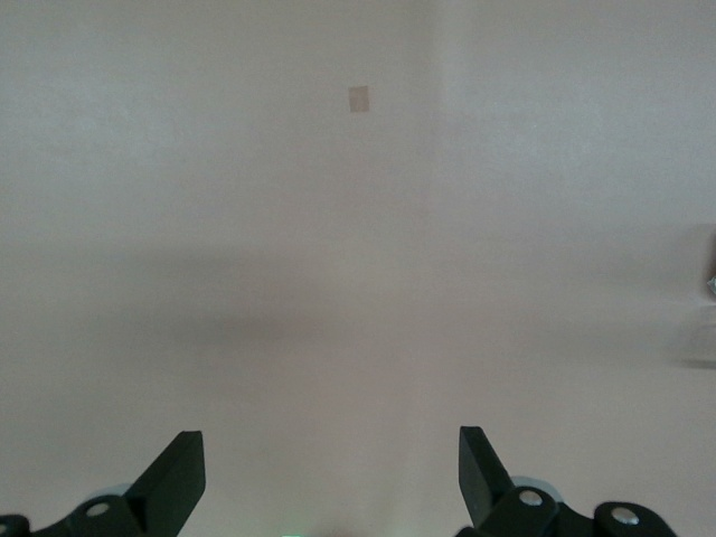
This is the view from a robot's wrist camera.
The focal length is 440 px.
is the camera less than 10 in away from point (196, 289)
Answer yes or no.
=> no
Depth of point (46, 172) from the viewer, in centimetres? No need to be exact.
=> approximately 56 cm
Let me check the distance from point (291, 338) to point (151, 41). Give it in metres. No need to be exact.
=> approximately 0.41 m
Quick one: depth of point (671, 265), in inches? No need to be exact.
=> approximately 22 in
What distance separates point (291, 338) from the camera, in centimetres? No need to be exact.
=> approximately 60 cm
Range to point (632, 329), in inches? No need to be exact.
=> approximately 23 in
